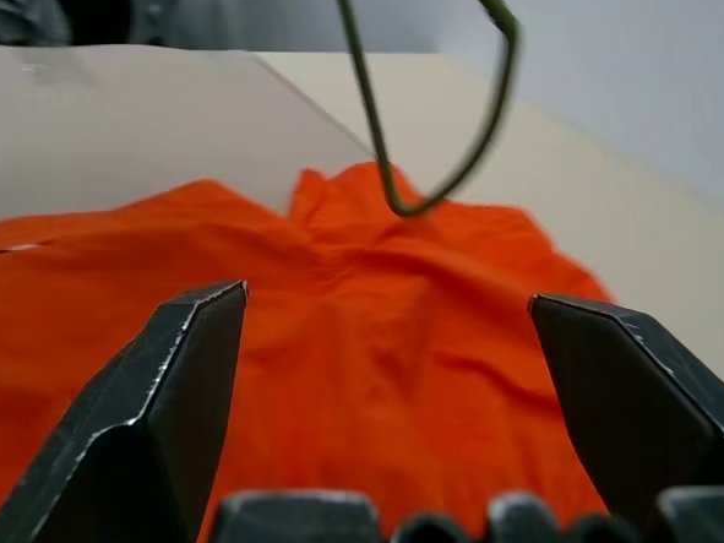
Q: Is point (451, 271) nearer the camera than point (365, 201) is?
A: Yep.
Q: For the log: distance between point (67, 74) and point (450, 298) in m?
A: Around 0.476 m.
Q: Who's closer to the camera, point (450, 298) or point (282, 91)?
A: Point (450, 298).
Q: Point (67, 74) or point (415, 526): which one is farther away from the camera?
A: Point (67, 74).
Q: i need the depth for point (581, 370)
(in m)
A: Around 0.085 m.
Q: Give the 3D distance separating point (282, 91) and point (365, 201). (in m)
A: Around 0.291 m.
